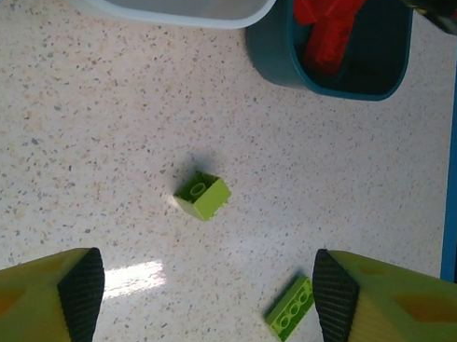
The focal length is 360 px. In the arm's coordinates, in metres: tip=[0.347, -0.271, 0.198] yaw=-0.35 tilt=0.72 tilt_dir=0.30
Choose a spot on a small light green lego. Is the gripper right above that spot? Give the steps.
Small light green lego: pixel (201, 196)
Going straight down, the gripper lands at: (54, 170)
Error right in the image ≈ 0.098 m
Error up in the image ≈ -0.024 m
Image right, in the arm's axes = (cos(yaw), sin(yaw)) = (cos(-0.35), sin(-0.35)) = (0.939, -0.343)
Image up, in the arm's axes = (-sin(yaw), cos(yaw)) = (0.343, 0.939)
Move = error right * image right + error up * image up = 0.098 * (0.939, -0.343) + (-0.024) * (0.343, 0.939) = (0.084, -0.056) m
Target = tip + move = (0.347, -0.271) + (0.084, -0.056) = (0.431, -0.327) m
Length of the move = sqrt(0.084^2 + (-0.056)^2) = 0.101 m
Lined up (within 0.02 m)? 0.101 >= 0.02, so no
